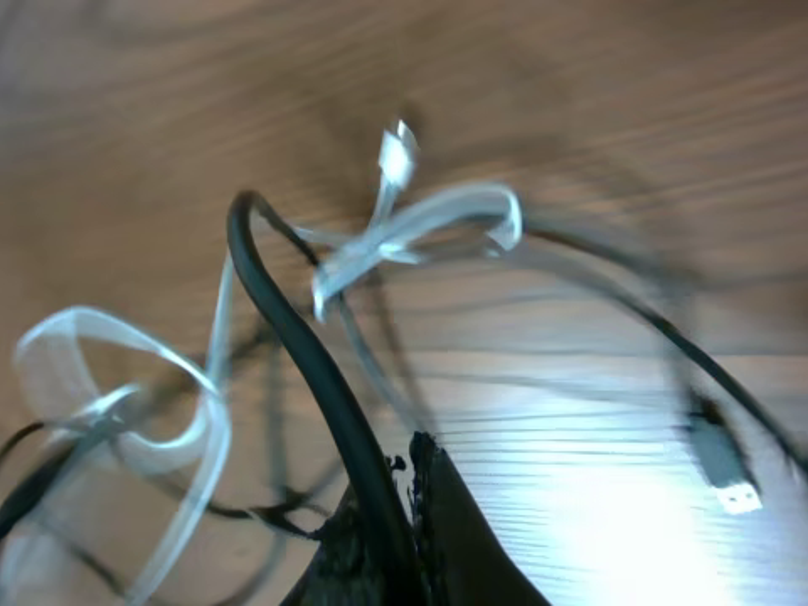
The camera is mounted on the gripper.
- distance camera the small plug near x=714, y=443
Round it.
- 22 centimeters
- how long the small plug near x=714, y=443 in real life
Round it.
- 5 centimeters
